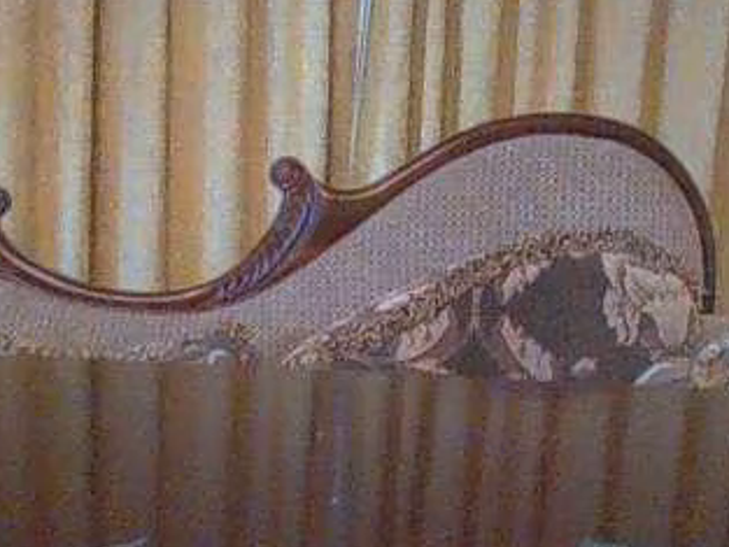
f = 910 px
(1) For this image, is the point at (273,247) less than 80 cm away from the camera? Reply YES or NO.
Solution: NO.
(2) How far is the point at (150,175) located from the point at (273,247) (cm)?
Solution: 62.5 cm.
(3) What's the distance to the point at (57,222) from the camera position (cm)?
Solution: 221.4 cm.
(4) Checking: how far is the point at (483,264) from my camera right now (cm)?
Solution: 149.6 cm.
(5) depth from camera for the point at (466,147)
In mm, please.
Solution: 1735 mm.
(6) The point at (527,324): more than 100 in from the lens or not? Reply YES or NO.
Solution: NO.
